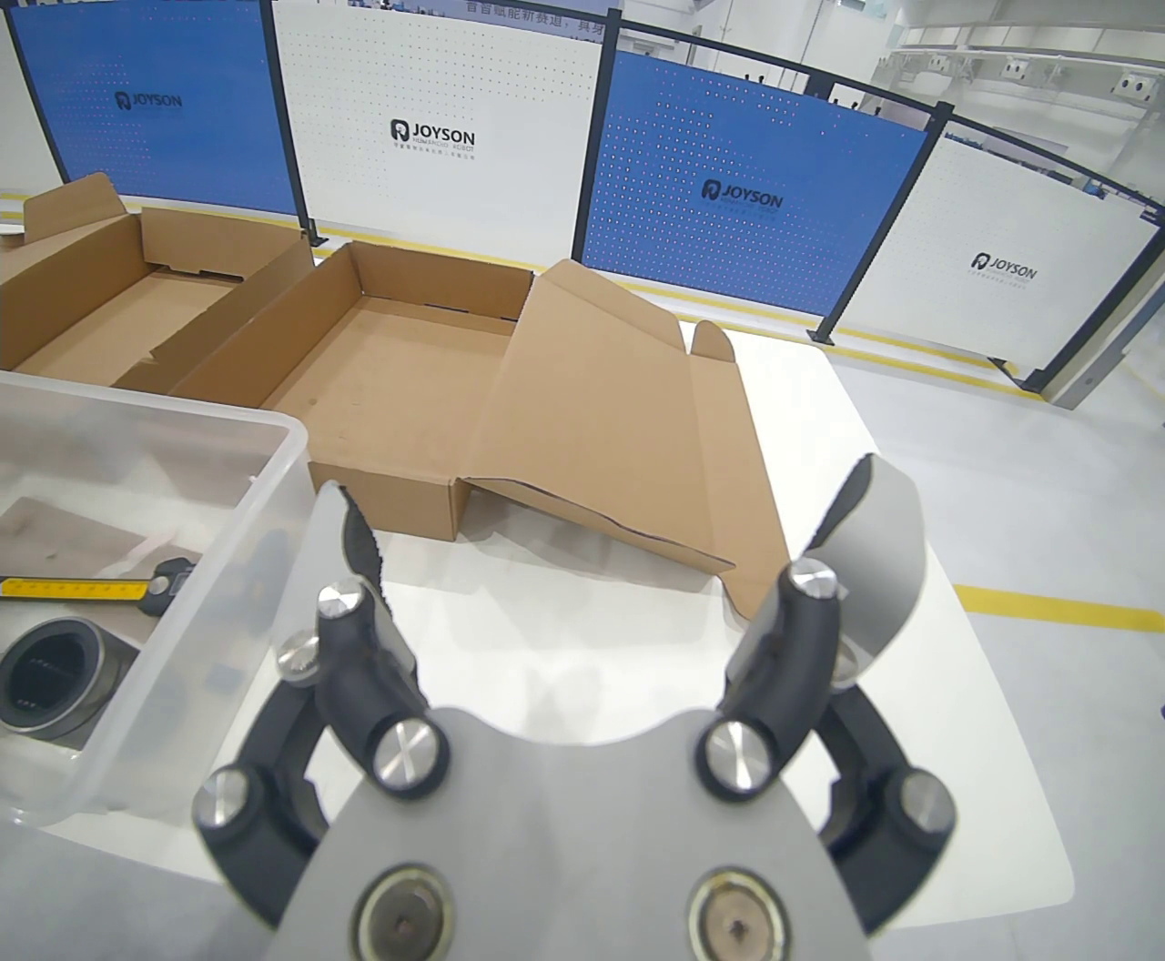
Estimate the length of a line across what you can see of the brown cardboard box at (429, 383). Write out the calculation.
Actual size ≈ 48.2 cm
Endpoints: (231, 336), (763, 463)
Apparent size = √((763 - 231)² + (463 - 336)²) = 547 px
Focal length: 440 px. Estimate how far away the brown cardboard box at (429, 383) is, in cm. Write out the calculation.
Distance = focal length × actual size / apparent size = 440 × 48.2 / 547 = 38.8 cm
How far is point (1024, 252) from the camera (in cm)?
201.8
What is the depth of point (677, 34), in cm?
171.7
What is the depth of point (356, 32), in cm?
173.9
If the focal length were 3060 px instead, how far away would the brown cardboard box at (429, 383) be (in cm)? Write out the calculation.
Distance = focal length × actual size / apparent size = 3060 × 48.2 / 547 = 269.6 cm
